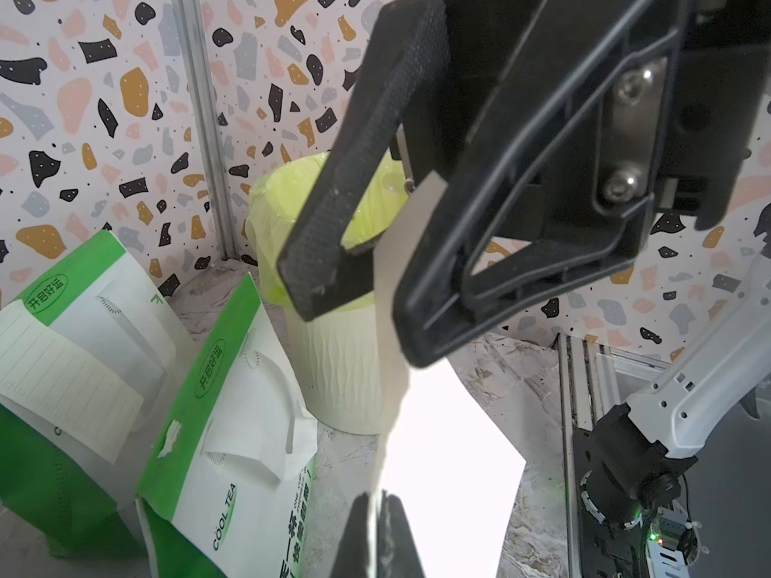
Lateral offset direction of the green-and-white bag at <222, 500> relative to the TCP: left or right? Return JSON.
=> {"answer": "left"}
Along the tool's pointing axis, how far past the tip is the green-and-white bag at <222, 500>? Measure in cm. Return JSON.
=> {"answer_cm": 11.7}
